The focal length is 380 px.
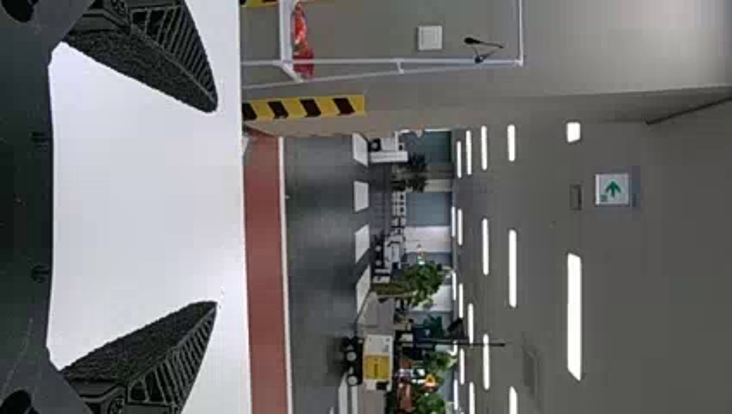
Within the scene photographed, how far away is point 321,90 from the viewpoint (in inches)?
80.39

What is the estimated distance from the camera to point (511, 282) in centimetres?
634.9

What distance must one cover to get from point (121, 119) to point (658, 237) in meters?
3.10

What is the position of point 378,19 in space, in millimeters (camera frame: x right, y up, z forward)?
(68, 1000, 2002)

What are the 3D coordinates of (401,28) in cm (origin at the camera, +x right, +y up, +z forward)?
(18.8, 94.6, 198.8)

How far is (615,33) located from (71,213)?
7.557 feet

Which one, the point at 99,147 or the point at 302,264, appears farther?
the point at 302,264

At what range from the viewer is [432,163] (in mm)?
10753

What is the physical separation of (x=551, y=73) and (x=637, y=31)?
44.5cm

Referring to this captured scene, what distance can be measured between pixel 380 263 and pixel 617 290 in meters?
6.94

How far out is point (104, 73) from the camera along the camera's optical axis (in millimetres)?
317

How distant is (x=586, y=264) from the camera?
11.763 ft

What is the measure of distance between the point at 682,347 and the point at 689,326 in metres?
0.17

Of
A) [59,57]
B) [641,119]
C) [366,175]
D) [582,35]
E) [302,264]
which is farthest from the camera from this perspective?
[366,175]

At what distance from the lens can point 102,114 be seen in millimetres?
313

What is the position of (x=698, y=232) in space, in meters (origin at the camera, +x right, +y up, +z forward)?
(1.937, -0.155, 2.158)

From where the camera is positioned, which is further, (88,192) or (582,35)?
(582,35)

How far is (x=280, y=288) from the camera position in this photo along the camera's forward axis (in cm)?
307.4

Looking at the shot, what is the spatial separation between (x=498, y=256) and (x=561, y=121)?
530.3 centimetres

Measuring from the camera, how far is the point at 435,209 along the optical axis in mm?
10754

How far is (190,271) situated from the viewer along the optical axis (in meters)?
0.43

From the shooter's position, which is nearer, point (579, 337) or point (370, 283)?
point (579, 337)

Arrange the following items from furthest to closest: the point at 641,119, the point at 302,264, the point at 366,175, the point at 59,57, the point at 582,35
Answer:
the point at 366,175, the point at 302,264, the point at 641,119, the point at 582,35, the point at 59,57
